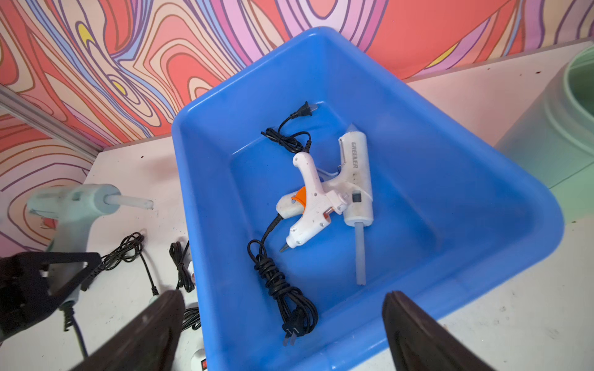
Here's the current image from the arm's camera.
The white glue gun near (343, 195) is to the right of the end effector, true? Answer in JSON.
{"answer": true}
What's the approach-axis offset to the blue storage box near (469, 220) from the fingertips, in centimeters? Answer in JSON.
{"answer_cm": 12.5}
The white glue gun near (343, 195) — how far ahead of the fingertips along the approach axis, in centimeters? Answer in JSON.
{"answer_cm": 19.7}
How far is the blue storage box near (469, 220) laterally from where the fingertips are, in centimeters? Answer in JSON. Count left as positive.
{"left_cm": -19.7}
